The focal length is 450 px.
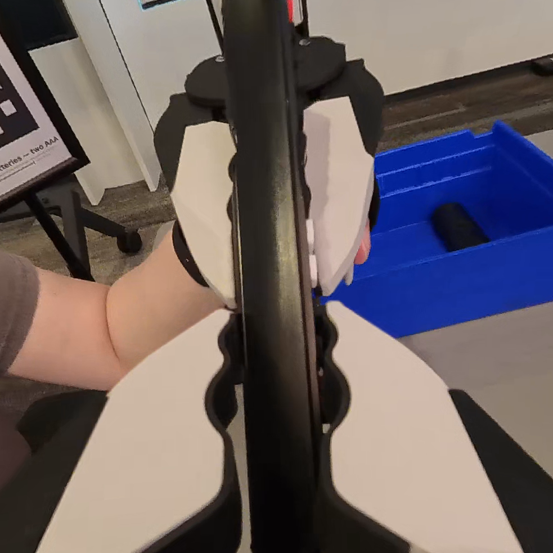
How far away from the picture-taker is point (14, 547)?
0.061 m

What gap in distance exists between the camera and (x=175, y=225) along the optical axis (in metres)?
0.289

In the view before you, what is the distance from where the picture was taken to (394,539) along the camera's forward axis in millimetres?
61

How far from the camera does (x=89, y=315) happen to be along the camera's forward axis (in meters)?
0.421

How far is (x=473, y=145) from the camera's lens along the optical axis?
55.8cm

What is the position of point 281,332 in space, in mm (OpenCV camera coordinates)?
(1, 16, 119)

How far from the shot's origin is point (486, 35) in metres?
2.717

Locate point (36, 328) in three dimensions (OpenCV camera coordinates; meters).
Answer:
(-0.206, 0.047, 0.389)

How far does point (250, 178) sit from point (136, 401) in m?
0.069

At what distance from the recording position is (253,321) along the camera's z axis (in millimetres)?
122

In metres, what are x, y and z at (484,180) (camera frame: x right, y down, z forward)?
(0.255, -0.112, 0.575)

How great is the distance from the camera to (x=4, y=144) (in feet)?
2.718

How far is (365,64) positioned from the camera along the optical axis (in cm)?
277.3
